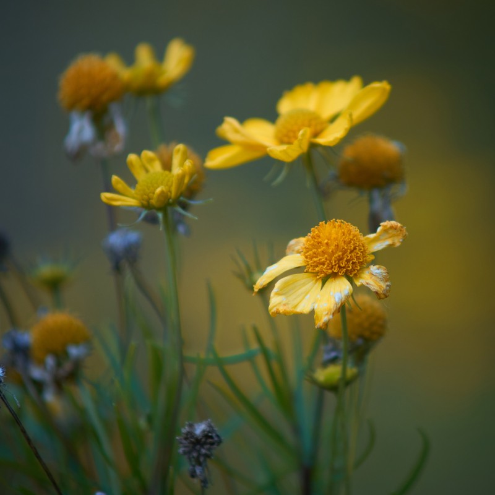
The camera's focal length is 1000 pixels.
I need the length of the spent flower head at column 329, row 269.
Roughly 25 mm.
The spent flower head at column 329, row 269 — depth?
It's 167 mm away.
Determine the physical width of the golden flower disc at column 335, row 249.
Looks like 11 mm.
